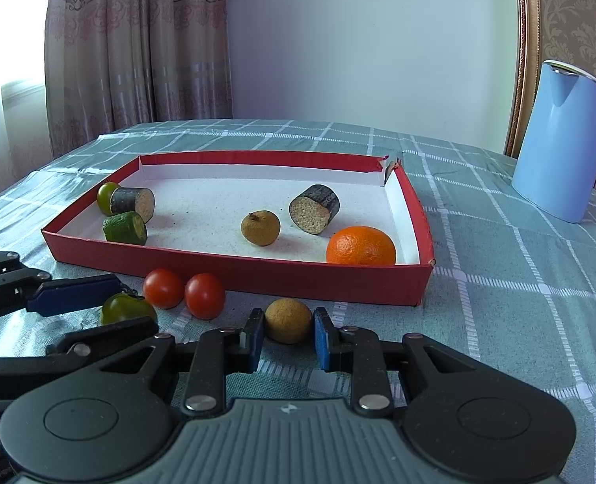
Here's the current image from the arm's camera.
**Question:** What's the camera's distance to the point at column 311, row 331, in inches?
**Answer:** 5.7 in.

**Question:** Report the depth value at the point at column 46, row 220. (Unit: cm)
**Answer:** I'd estimate 27.1 cm.

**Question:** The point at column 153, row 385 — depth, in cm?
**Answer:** Roughly 6.0 cm from the viewpoint.

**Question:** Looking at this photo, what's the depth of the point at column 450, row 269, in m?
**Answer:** 0.213 m from the camera.

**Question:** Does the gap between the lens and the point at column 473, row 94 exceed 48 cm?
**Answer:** yes

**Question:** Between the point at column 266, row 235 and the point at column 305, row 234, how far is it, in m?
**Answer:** Just about 0.039 m.

